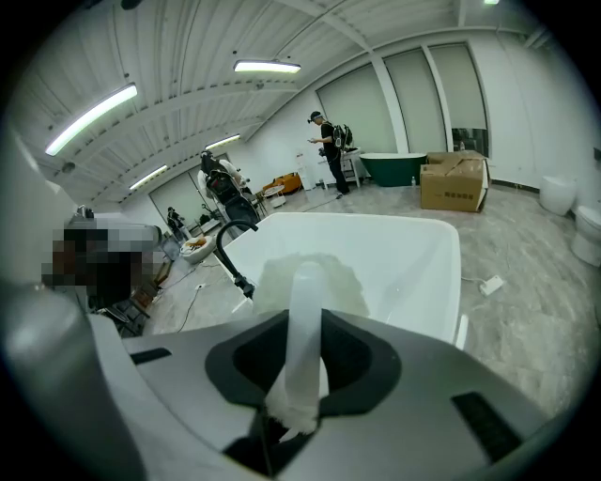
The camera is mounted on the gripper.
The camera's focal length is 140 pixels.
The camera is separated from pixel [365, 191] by 8.3 feet.
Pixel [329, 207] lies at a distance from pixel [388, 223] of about 6.4 feet.
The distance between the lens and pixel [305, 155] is 12.7 feet.
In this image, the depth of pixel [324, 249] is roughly 3.5 feet.
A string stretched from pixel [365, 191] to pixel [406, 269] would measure 7.5 feet.
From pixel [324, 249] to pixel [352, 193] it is 6.9 feet.
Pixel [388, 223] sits 2.2 feet from the camera.
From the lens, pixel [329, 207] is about 8.3 feet away.
